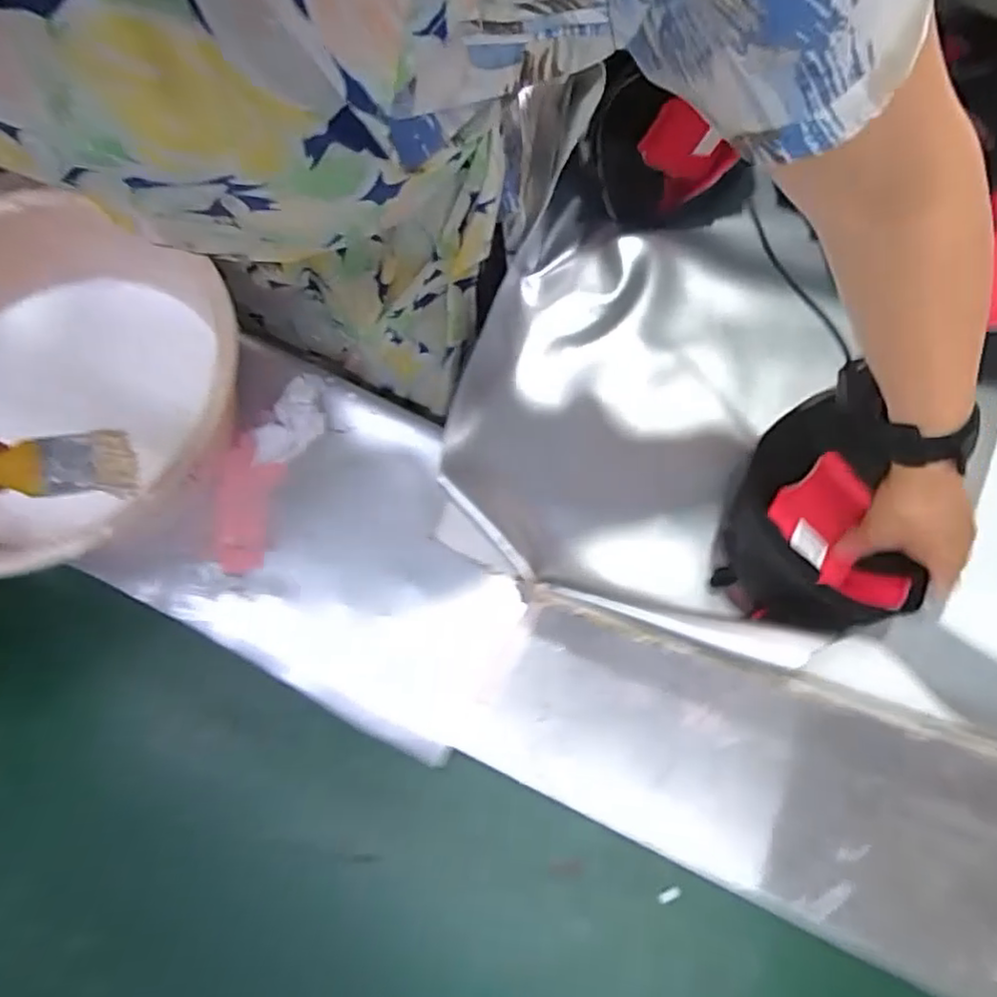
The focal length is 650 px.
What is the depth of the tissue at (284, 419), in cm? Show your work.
Edge pixels: (318, 382), (257, 461)
True size ≈ 9.0 cm
Size in pixels = √((318 - 257)² + (461 - 382)²) = 100 px
Distance = focal length · true size / size in pixels = 650 · 9.0 / 100 = 58.5 cm
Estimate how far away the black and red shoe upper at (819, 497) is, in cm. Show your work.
Edge pixels: (830, 388), (830, 635)
True size ≈ 20.9 cm
Size in pixels = 635 - 388 = 247 px
Distance = focal length · true size / size in pixels = 650 · 20.9 / 247 = 55.0 cm
